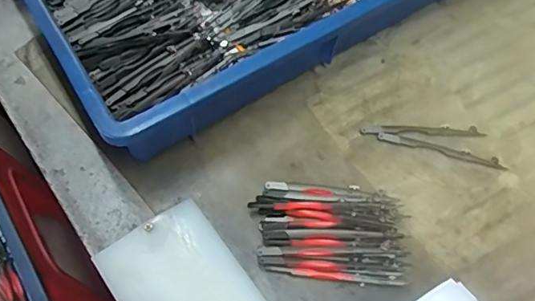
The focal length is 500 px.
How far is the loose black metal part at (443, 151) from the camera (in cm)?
43.3
